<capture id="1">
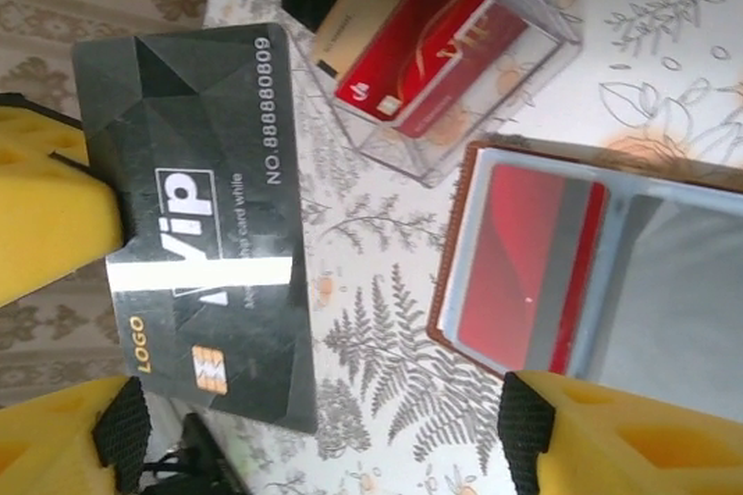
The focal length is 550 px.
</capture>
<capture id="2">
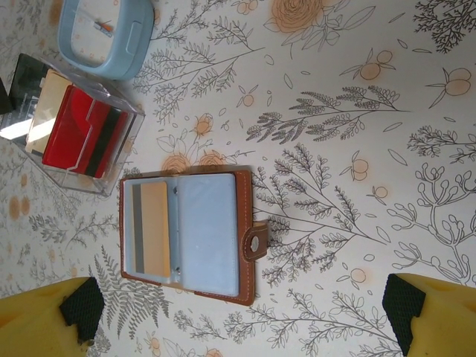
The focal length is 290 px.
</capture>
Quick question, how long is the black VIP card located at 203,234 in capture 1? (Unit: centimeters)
approximately 8 centimeters
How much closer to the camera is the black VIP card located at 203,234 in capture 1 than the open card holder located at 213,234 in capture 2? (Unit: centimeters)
12 centimeters
